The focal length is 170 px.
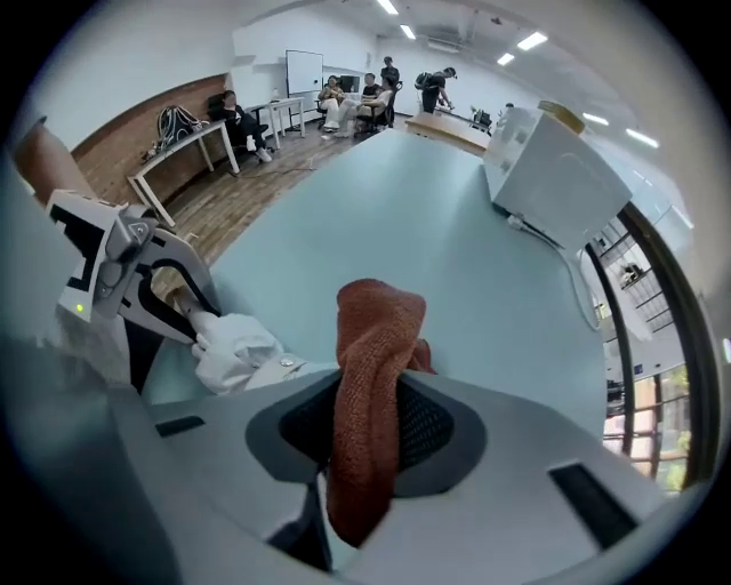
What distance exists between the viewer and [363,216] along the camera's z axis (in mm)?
281

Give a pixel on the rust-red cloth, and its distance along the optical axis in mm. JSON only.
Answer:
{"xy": [371, 367], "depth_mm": 82}

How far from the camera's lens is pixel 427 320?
0.199 metres

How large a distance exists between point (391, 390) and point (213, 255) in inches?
70.56

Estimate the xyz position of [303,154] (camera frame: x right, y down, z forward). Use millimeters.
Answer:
(-990, -1987, 2147)

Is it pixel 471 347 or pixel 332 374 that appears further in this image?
pixel 471 347

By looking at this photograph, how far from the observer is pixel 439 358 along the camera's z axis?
0.583 feet

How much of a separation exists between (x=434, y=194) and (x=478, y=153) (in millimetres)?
966

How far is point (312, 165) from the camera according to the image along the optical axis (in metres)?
1.971

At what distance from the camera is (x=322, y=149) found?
2279 millimetres

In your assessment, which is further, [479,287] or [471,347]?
[479,287]

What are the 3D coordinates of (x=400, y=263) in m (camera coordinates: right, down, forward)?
(0.044, -0.033, 0.238)

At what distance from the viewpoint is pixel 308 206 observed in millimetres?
284

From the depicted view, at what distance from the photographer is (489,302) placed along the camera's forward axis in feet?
0.724

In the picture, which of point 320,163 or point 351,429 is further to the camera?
point 320,163

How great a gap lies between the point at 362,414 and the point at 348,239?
224 millimetres

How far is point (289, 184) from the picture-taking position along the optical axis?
5.620 feet

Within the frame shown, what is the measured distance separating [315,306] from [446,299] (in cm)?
16.4
